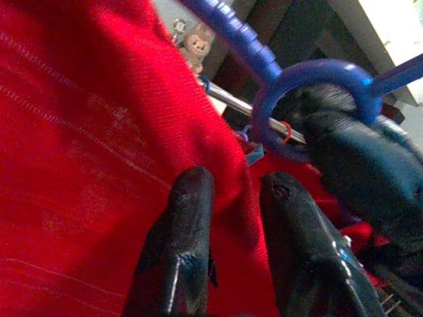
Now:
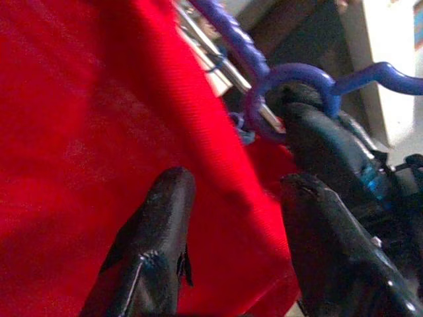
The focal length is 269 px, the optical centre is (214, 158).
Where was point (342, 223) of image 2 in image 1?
on the gripper
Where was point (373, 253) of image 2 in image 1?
on the gripper
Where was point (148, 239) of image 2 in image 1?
on the gripper
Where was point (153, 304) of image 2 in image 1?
on the gripper
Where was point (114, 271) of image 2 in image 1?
on the gripper
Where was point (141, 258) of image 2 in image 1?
on the gripper
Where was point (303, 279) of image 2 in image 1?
on the gripper
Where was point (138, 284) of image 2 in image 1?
on the gripper
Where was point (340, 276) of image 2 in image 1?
on the gripper
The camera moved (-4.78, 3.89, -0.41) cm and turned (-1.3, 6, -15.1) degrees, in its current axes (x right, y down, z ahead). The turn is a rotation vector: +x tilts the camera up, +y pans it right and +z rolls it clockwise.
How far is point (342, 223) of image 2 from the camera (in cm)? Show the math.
Match in image 1: it moves with the camera, so can't triangulate
Depth ≈ 6.6 cm
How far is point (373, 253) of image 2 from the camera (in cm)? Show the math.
Match in image 1: it moves with the camera, so can't triangulate
Depth ≈ 5.9 cm
